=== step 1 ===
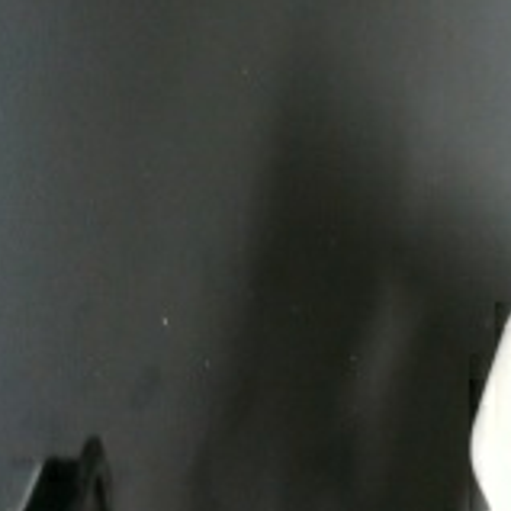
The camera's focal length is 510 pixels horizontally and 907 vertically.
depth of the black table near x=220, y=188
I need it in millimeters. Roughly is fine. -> 200
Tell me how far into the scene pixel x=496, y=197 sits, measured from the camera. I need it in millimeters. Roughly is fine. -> 202
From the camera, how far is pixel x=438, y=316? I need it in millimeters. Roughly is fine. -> 211
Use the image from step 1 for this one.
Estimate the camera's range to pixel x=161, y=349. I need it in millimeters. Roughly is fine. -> 212
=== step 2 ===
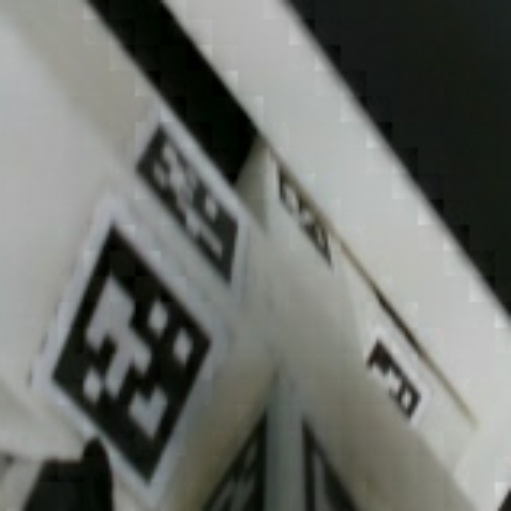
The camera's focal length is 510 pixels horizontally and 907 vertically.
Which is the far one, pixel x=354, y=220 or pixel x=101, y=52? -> pixel x=354, y=220
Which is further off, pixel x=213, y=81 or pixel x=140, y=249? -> pixel x=213, y=81
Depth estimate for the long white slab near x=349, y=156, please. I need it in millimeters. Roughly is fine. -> 161
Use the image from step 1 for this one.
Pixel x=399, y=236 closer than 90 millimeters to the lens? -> no
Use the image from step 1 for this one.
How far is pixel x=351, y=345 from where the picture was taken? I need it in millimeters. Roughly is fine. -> 213
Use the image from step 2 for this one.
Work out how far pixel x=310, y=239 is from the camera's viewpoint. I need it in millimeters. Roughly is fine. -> 151
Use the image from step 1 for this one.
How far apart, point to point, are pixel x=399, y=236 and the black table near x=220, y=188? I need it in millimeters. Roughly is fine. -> 74
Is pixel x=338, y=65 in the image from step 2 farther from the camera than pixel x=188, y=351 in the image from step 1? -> no
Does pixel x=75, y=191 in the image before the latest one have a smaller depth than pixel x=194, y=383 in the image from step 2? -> no
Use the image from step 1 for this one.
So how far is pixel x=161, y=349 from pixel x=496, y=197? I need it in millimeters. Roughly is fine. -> 142
